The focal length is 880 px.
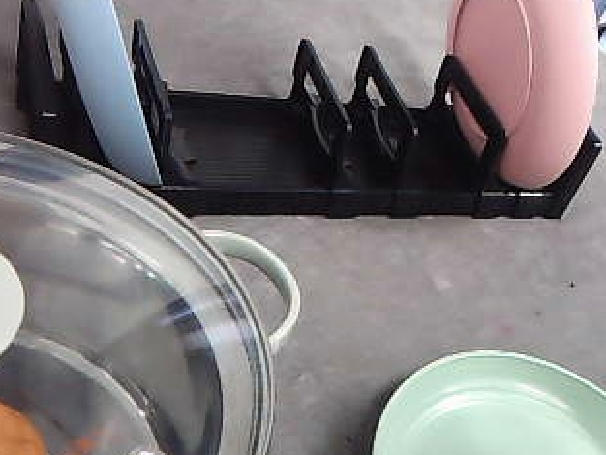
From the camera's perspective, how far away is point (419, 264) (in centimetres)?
63.2

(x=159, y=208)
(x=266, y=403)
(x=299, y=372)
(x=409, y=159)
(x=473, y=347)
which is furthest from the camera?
(x=409, y=159)

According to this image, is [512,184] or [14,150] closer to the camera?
[14,150]

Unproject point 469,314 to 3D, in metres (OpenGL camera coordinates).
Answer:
(0.116, -0.061, -0.605)

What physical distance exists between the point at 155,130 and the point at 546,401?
309mm

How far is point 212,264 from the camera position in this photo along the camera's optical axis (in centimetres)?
38.8

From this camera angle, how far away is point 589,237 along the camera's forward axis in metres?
0.712

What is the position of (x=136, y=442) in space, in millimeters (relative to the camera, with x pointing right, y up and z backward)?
(-76, -100, -421)

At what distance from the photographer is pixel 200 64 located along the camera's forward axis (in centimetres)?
74.9

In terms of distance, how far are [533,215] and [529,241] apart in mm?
33

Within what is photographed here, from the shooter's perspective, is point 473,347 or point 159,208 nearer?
point 159,208

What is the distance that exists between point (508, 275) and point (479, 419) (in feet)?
0.488

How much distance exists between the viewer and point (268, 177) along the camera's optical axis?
650 millimetres

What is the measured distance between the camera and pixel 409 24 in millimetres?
908

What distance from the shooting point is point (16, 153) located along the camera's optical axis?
1.323 ft

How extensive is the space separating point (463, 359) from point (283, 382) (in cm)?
11.1

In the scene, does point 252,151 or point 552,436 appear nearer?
point 552,436

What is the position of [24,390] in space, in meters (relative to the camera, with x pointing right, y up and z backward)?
(-0.127, -0.076, -0.431)

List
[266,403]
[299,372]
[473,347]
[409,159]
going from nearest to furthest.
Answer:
[266,403]
[299,372]
[473,347]
[409,159]

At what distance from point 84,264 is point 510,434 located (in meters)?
0.276

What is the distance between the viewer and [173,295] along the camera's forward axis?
389 mm

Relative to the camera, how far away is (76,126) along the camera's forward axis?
552 mm

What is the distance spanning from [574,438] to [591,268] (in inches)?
7.25
